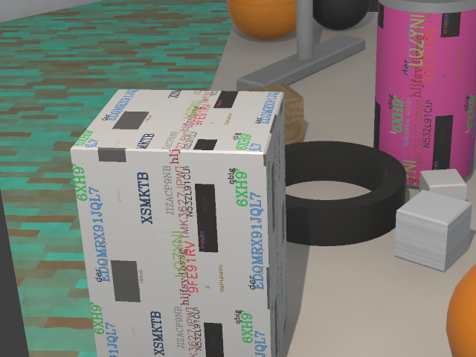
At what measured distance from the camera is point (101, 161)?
33.5 centimetres

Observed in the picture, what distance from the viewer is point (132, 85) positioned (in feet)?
9.62

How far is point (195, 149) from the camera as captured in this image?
0.33 m

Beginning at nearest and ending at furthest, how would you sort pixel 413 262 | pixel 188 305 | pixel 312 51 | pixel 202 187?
1. pixel 202 187
2. pixel 188 305
3. pixel 413 262
4. pixel 312 51

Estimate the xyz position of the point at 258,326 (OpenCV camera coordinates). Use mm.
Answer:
(8, 61, 357)

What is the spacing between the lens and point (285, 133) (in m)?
0.63

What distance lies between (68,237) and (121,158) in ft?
5.56

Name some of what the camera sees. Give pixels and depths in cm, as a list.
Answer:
- box (185, 223): 34.1 cm

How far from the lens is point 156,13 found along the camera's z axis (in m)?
3.80

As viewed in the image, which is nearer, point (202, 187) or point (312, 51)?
point (202, 187)

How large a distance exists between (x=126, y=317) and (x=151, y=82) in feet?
8.65

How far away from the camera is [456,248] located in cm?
47.2

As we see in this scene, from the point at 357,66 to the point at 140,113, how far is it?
1.504 ft

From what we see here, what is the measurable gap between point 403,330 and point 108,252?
6.15 inches

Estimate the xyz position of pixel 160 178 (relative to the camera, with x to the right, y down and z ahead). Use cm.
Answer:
(-3.0, 0.0, 33.4)

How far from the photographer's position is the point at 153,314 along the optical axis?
363 millimetres

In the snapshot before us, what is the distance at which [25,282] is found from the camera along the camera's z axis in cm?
181.3

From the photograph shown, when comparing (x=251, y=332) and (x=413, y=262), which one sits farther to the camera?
(x=413, y=262)
